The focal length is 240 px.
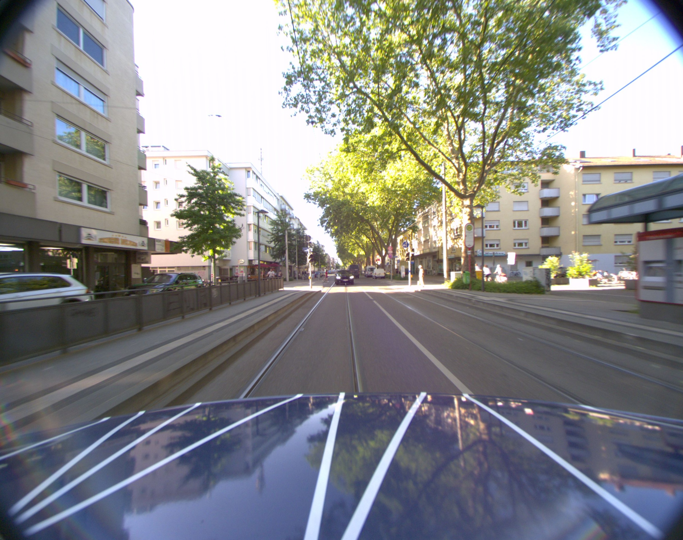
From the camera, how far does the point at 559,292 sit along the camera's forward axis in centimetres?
1500

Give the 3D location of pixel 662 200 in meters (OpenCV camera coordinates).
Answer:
(5.83, -1.32, 4.38)

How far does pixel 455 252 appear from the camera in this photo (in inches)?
1595

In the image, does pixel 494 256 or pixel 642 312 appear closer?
pixel 642 312

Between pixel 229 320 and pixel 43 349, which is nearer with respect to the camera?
pixel 43 349

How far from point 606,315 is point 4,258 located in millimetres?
27268

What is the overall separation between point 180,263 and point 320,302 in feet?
91.3

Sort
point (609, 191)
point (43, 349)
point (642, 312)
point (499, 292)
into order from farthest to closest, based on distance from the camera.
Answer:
point (609, 191) → point (499, 292) → point (642, 312) → point (43, 349)

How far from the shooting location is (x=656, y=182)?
1241 inches

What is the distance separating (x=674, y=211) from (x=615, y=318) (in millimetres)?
3539

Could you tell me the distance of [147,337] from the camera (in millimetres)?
5413

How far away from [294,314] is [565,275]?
2218cm

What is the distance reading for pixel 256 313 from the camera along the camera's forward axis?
798 cm

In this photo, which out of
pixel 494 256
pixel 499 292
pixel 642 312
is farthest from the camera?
pixel 494 256

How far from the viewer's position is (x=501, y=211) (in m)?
34.3

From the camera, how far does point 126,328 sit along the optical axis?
16.6 ft

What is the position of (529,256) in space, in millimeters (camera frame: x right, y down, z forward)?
(25948, -2225, 33400)

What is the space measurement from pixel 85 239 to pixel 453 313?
16224 mm

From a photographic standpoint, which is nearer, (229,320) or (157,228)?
(229,320)

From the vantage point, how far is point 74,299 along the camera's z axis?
7.74m

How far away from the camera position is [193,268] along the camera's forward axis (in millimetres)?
31918

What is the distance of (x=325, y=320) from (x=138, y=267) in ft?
48.8

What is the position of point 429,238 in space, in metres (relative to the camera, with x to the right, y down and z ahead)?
(18.29, -7.21, 50.41)
